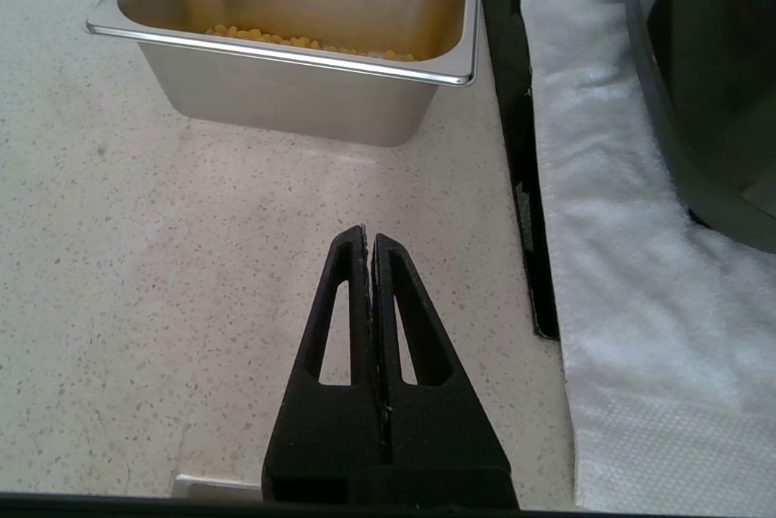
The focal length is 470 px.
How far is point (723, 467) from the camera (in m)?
0.236
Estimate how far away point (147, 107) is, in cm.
34.7
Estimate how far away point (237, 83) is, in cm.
29.1
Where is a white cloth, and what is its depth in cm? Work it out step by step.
Pixel: (666, 290)
Edge pixels: (552, 269), (748, 247)
Size in the image = √((748 − 552)² + (269 − 247)²) = 197 px
Physical size ≈ 12.3 cm
Distance from the camera = focal length × physical size ÷ size in the image = 470 × 12.3 ÷ 197 = 29.3 cm
